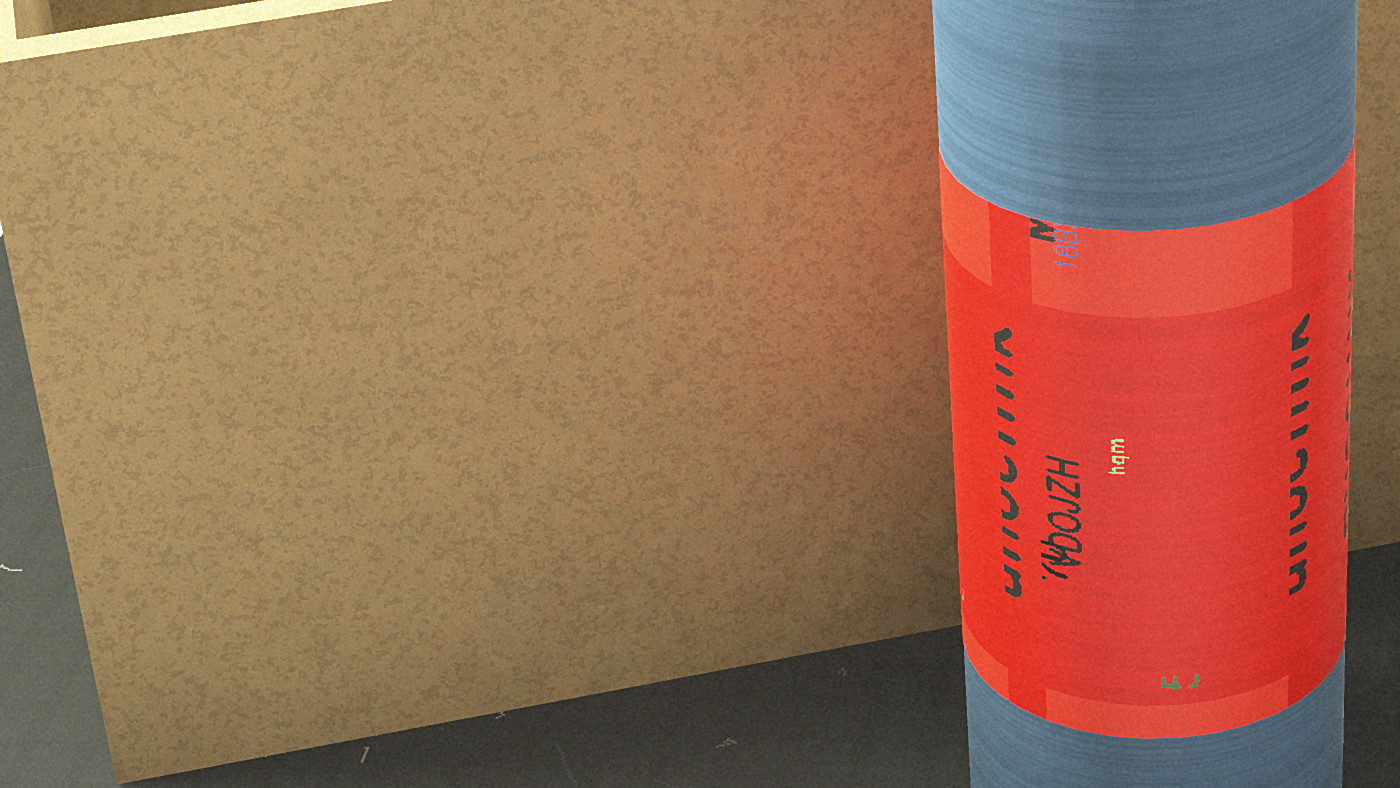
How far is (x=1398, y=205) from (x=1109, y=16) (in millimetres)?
173

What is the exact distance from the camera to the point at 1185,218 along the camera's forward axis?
0.60 meters

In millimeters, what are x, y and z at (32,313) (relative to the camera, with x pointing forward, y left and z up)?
(681, 132, 16)

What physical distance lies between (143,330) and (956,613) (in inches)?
7.66

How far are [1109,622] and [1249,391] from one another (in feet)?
0.18

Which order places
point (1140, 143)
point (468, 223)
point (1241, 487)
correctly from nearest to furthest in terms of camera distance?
point (1140, 143) → point (1241, 487) → point (468, 223)

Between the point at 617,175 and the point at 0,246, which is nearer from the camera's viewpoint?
the point at 617,175

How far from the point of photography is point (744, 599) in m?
0.75

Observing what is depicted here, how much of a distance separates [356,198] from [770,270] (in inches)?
3.48

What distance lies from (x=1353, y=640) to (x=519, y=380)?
0.19 m

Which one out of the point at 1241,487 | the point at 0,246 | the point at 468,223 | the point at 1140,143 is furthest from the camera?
the point at 0,246

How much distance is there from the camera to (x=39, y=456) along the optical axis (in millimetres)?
861

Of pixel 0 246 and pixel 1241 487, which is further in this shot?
pixel 0 246

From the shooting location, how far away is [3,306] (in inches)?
36.64

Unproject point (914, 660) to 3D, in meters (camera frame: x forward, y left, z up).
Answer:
(0.756, -0.047, -0.058)

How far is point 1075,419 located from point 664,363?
119mm

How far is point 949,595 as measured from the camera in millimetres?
762

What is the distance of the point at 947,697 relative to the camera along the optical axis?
29.25 inches

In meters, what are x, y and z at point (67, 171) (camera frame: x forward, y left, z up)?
(0.668, 0.123, 0.043)

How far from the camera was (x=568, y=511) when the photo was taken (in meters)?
0.73

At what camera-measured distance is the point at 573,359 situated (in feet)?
2.34

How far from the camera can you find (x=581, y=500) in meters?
0.73

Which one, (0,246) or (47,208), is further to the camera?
(0,246)
